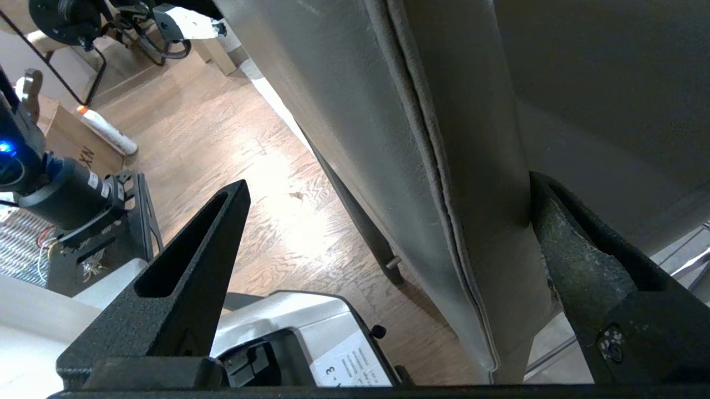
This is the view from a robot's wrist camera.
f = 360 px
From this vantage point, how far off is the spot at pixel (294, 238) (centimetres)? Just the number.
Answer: 101.6
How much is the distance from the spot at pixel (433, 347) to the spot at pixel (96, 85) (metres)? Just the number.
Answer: 2.566
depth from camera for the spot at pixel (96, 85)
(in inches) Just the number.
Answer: 87.8
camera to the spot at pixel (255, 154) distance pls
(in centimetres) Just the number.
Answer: 129.4
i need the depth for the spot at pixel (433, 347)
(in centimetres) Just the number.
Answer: 71.5
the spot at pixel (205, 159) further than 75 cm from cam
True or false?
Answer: True
